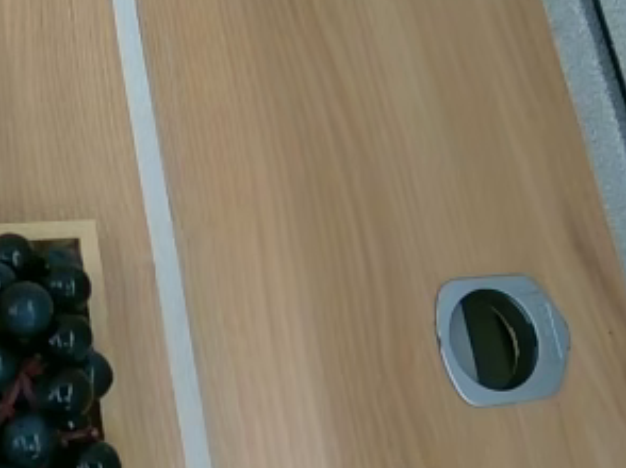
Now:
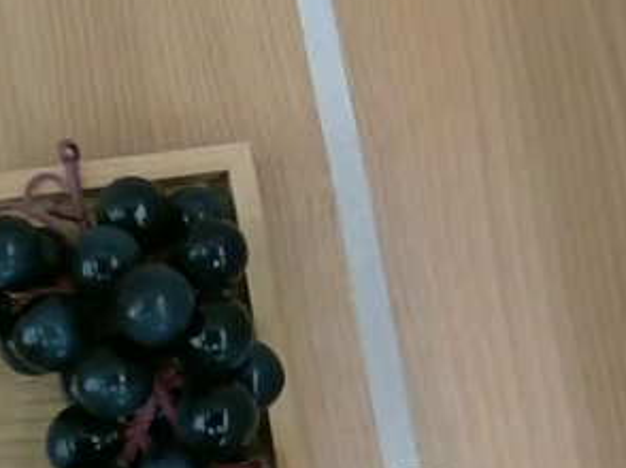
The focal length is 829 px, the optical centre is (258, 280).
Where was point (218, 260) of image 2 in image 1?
[69, 290]
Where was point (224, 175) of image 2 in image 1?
[76, 241]
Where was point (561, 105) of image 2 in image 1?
[314, 216]
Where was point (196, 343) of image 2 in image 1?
[52, 342]
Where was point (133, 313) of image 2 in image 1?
[11, 311]
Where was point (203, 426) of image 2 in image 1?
[54, 396]
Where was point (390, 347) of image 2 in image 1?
[192, 376]
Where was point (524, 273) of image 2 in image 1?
[288, 328]
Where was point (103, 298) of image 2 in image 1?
out of view
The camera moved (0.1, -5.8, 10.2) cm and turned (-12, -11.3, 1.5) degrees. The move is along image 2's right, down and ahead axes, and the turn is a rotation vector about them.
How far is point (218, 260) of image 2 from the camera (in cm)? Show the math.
Match in image 1: (69, 290)
Lens distortion: small
Without the rotation = (69, 290) rotated by (12, 11.3, -1.5) degrees = (232, 118)
Parallax in y = 118 - 260 = -142 px
Pixels from centre = 118 - 280 = -162 px
Depth = (focal length × move down - pixels from centre × move ahead) / parallax = (829 × (-5.8) - (-162) × 10.2) / (-142) = (-4808.2 - (-1652.4)) / (-142) = -3155.8 / (-142) = 22.2 cm
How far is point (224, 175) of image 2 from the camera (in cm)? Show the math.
Match in image 1: (76, 241)
Lens distortion: small
Without the rotation = (76, 241) rotated by (12, 11.3, -1.5) degrees = (237, 68)
Parallax in y = 68 - 175 = -107 px
Pixels from centre = 68 - 280 = -212 px
Depth = (focal length × move down - pixels from centre × move ahead) / parallax = (829 × (-5.8) - (-212) × 10.2) / (-107) = (-4808.2 - (-2162.4)) / (-107) = -2645.8 / (-107) = 24.7 cm
